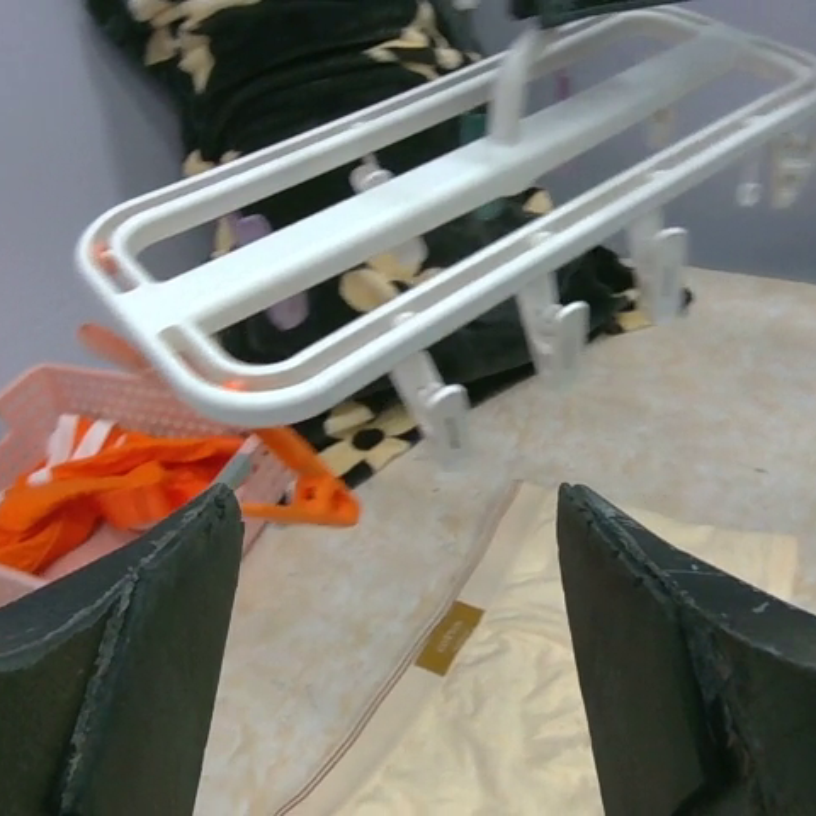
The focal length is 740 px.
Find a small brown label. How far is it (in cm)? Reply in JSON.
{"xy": [458, 621], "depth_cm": 49.5}
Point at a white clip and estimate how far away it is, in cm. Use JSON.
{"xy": [658, 245], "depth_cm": 31.4}
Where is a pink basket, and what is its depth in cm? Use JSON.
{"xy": [133, 400], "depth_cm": 66.6}
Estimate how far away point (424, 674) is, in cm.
46.9
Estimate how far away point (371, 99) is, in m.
0.616
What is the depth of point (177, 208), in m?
0.286
